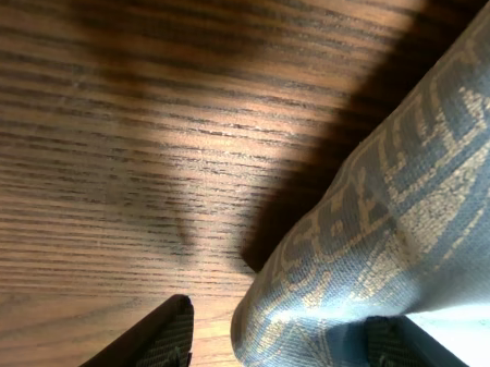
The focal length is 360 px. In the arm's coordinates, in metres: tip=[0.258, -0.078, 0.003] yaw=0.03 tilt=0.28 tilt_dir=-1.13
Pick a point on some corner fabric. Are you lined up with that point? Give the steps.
Corner fabric: at (463, 232)
Where the gripper would land: (278, 314)
Gap right in the picture: about 0.037 m
Gap up in the picture: about 0.035 m
Picture right, in the arm's axes = (cos(yaw), sin(yaw)) = (cos(0.03), sin(0.03)) = (1.000, 0.030)
Picture up, in the arm's axes = (-sin(yaw), cos(yaw)) = (-0.030, 1.000)
Move = gap right * picture right + gap up * picture up = 0.037 * (1.000, 0.030) + 0.035 * (-0.030, 1.000) = (0.036, 0.036) m
New position = tip + move = (0.258, -0.078) + (0.036, 0.036) = (0.294, -0.042) m
Length of the move = sqrt(0.036^2 + 0.036^2) = 0.051 m
Lined up (within 0.02 m)? 0.051 >= 0.02, so no
